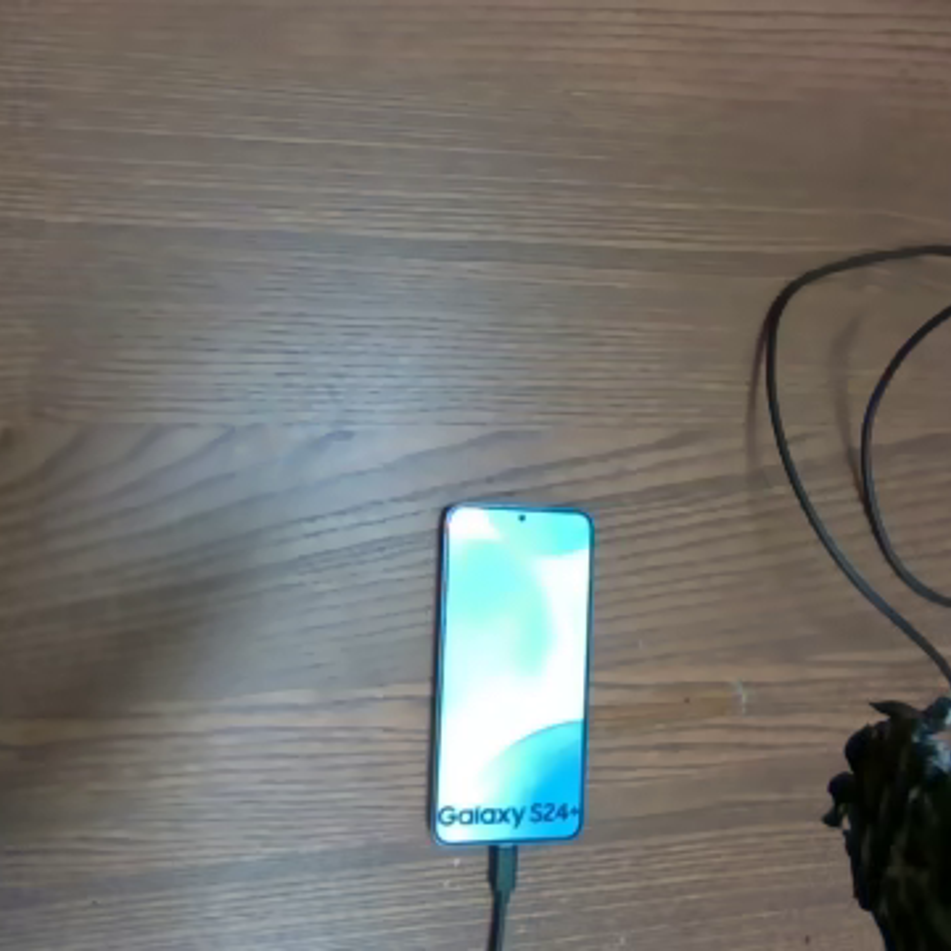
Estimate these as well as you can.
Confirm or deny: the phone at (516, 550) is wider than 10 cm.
no
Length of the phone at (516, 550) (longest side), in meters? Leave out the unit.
0.155
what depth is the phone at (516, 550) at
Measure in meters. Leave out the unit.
0.407
